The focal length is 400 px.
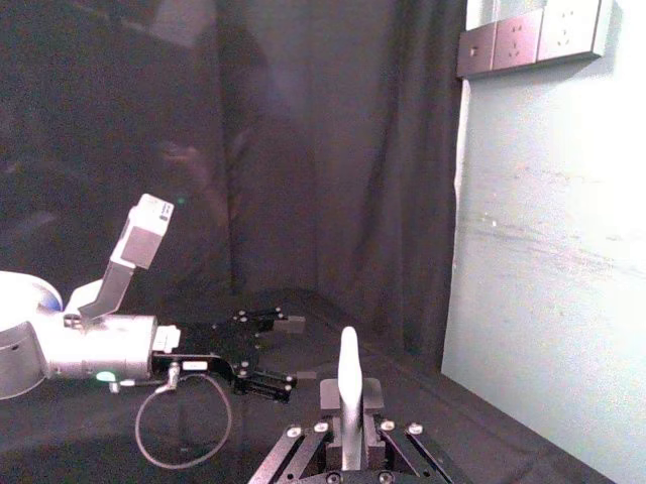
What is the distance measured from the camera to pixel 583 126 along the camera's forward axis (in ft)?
2.184

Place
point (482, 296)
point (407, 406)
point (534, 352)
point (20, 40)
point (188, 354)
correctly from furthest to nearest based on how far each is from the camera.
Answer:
point (482, 296) > point (534, 352) > point (20, 40) > point (407, 406) > point (188, 354)

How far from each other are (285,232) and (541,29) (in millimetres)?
608

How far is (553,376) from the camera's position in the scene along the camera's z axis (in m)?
0.742

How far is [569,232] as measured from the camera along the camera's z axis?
2.289ft

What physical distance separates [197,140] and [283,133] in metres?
0.173

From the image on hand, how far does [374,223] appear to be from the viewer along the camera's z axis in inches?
35.74

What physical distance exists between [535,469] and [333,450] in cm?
37.7

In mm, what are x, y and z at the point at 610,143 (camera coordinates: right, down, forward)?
(464, -160, 634)

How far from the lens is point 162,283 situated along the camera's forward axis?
80.6 centimetres

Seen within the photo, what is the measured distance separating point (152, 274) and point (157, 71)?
0.386 meters

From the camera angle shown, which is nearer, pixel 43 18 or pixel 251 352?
pixel 251 352

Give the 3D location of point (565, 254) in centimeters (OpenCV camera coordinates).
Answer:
(43.6, 2.1, 70.7)

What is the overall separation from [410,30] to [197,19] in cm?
42.5

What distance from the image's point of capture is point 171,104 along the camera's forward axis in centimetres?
72.9

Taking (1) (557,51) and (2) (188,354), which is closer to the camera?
(2) (188,354)

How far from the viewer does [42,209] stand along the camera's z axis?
27.19 inches

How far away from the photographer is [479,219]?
2.811ft

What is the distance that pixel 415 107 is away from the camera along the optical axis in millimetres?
853

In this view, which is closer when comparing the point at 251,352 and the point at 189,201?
the point at 251,352

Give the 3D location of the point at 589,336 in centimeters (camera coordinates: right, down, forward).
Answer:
(46.4, 16.2, 68.3)

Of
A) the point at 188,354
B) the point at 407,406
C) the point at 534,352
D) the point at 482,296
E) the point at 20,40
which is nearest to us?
the point at 188,354

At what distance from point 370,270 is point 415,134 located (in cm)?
32.1
